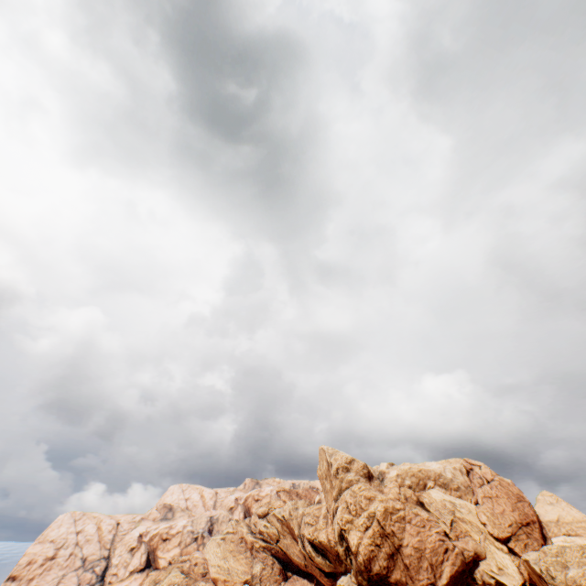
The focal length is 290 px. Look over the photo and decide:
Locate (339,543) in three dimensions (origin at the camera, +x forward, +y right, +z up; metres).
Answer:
(58.38, 9.21, -49.89)

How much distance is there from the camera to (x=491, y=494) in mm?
63156

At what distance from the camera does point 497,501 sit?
202ft

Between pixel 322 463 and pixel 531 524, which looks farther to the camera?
pixel 322 463

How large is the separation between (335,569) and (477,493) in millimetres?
38510

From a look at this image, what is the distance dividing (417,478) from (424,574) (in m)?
19.7

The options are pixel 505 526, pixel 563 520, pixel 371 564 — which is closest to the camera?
pixel 371 564

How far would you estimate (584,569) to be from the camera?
4188 centimetres

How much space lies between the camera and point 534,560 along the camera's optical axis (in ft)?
161

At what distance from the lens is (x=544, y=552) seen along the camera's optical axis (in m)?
46.5

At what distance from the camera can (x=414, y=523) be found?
55.5 metres

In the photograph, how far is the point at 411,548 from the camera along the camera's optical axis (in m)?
52.2

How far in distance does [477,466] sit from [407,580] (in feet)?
114

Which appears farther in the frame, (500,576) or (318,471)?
(318,471)

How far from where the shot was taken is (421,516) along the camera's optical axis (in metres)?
56.5

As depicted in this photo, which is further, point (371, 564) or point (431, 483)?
point (431, 483)

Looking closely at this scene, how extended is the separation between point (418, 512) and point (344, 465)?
1725 centimetres

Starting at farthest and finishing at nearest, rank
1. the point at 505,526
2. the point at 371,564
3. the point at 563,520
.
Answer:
the point at 563,520
the point at 505,526
the point at 371,564

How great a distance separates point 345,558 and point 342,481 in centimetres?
1317

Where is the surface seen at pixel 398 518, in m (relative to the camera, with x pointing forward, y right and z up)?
(55.56, 20.05, -42.80)

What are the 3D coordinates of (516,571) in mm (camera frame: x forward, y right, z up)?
(52719, 40280, -50165)

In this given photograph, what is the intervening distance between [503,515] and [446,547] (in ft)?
53.4

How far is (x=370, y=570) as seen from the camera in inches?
2055
